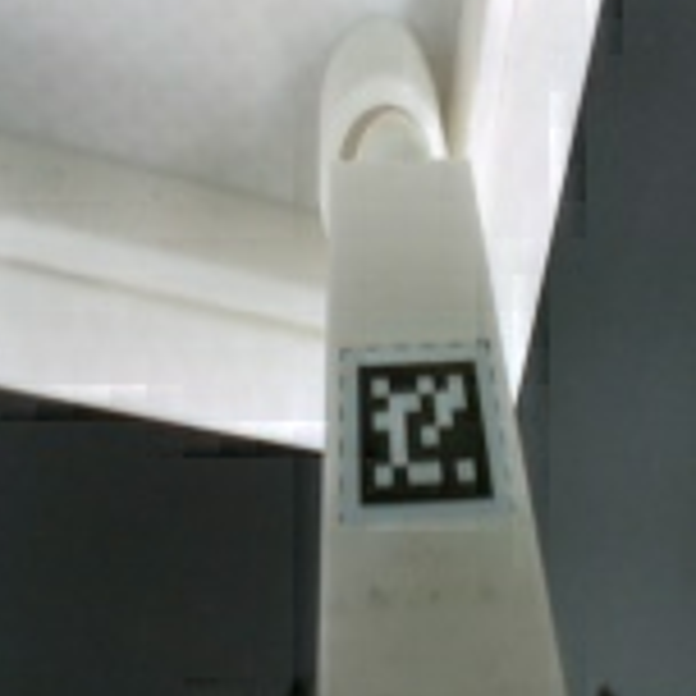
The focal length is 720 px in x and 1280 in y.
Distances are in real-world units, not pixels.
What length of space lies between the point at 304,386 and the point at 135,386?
0.04 m

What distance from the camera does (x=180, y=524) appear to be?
0.25 metres

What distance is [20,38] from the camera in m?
0.20

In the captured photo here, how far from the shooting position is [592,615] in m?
0.27

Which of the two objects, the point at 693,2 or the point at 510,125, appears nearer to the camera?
the point at 510,125

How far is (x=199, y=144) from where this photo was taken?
0.21 meters

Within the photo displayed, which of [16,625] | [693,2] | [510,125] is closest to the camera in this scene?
[510,125]

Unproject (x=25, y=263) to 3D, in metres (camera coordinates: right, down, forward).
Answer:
(-0.079, -0.012, 0.188)

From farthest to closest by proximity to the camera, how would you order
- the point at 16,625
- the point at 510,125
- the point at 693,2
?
the point at 16,625 > the point at 693,2 > the point at 510,125

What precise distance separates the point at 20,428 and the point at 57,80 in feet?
0.23

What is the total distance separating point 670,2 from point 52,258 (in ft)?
0.56

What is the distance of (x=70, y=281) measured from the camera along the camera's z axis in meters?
0.19

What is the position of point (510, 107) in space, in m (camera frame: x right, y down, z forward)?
(0.041, -0.034, 0.179)

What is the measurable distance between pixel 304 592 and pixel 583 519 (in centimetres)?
10.2

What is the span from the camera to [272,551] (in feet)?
0.83

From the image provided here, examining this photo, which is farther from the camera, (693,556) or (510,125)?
(693,556)

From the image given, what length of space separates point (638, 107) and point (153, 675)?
199 mm

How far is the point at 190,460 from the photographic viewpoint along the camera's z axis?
241 mm

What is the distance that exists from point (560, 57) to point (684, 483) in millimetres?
125

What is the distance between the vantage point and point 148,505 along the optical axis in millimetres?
246

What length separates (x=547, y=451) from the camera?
247 mm

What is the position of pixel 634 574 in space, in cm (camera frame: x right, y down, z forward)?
(10.9, 4.8, 26.6)

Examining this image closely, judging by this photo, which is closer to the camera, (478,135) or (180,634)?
(478,135)
